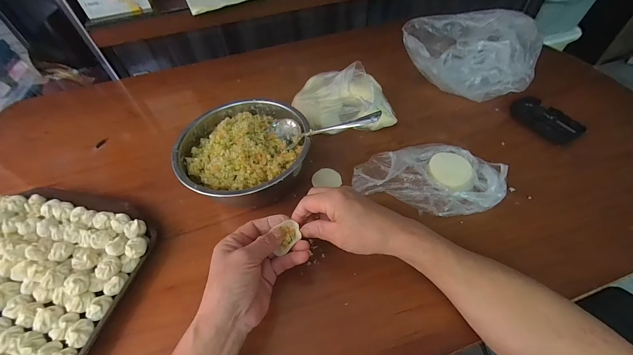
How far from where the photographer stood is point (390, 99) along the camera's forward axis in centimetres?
54.5

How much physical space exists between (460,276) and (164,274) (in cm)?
34.4

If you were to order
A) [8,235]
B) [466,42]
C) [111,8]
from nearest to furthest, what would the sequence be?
[8,235] → [466,42] → [111,8]

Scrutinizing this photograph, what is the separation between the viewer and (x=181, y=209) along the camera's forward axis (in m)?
0.41

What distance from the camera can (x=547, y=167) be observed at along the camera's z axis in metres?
0.41

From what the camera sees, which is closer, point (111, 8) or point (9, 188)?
point (9, 188)

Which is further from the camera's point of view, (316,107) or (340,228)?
(316,107)

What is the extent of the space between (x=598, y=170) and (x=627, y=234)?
0.359ft

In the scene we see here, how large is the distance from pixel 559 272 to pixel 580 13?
1.38 metres

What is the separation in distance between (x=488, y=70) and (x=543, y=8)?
940mm

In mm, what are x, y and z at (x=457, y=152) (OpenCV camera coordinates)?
(222, -40, 430)

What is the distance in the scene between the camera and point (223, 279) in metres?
0.26

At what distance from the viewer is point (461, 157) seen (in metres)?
0.42

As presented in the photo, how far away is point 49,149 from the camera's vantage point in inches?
22.67

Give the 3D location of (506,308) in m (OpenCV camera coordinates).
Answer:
(0.174, 0.120, 0.250)

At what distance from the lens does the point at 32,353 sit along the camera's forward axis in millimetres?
286

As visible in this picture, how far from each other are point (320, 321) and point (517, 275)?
8.36 inches

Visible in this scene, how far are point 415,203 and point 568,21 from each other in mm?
1407

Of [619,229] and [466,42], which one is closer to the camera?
[619,229]

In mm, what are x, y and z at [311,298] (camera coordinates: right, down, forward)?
(-7, 148, 332)

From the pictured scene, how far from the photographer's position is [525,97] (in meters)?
0.51

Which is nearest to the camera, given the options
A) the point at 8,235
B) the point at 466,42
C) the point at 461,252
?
the point at 461,252

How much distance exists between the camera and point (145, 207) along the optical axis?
1.318 feet
